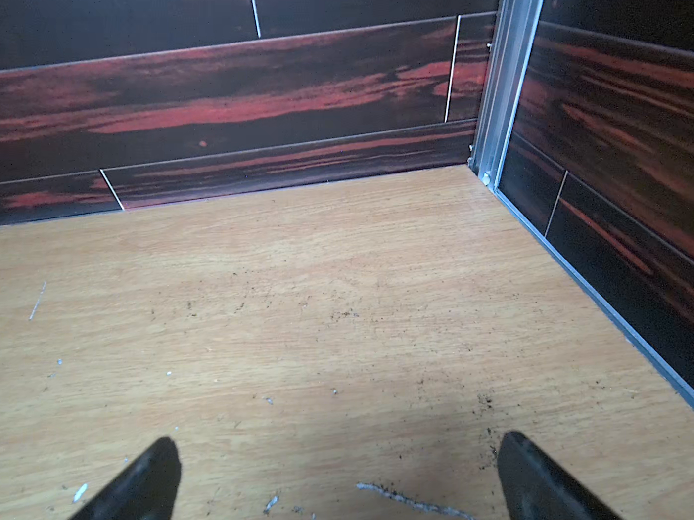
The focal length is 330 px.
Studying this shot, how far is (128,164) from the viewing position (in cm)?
40.8

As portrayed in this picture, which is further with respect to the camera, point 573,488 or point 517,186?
point 517,186

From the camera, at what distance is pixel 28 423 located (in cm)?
21.1

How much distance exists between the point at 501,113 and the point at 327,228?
265 millimetres

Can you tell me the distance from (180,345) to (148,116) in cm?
27.4

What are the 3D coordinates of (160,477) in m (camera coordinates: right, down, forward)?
(-0.048, 0.053, 0.083)

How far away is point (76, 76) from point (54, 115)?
5.5cm

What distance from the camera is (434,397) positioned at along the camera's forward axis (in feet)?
0.70

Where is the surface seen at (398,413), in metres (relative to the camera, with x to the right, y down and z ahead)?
(0.032, 0.089, 0.207)

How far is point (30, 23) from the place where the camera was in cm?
31.2

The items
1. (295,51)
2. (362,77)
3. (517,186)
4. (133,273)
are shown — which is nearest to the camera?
(133,273)

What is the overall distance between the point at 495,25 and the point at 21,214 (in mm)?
640

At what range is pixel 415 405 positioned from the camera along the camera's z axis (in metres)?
0.21

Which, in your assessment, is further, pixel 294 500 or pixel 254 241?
pixel 254 241

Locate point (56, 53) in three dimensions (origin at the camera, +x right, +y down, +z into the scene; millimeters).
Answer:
(-299, -199, 330)

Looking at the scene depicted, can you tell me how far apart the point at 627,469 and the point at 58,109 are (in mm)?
569

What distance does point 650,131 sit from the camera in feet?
0.86

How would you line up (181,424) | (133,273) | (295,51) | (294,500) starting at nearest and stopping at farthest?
(294,500), (181,424), (133,273), (295,51)

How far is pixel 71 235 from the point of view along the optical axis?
0.37 m

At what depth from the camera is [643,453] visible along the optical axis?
0.606 feet

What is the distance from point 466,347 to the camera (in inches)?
9.43

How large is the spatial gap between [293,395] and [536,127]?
37.6 cm

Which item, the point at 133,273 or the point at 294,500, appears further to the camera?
the point at 133,273
